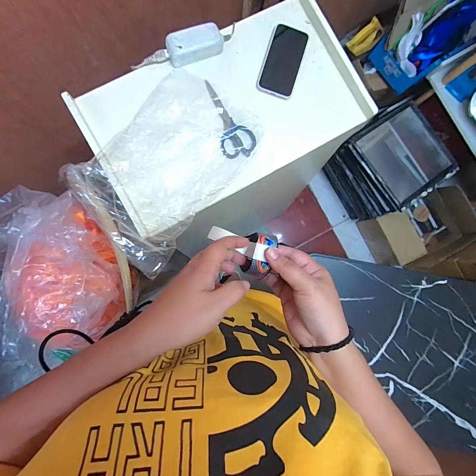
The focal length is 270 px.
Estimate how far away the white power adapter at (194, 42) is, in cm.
51.7
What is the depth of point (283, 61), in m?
0.55
